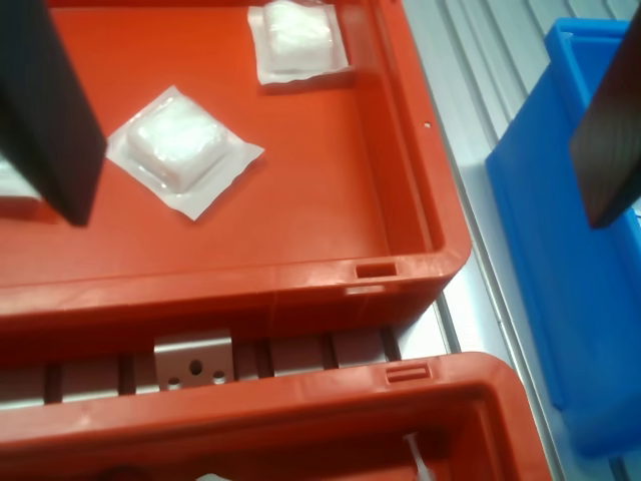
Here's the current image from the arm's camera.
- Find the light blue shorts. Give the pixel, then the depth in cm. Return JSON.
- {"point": null, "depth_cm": null}
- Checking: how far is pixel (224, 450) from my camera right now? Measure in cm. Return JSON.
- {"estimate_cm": 32.6}
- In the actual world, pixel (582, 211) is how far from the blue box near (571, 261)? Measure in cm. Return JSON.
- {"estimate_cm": 3.1}
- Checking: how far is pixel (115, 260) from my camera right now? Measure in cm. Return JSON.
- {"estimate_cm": 38.2}
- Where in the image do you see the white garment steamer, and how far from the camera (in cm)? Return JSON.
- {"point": null, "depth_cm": null}
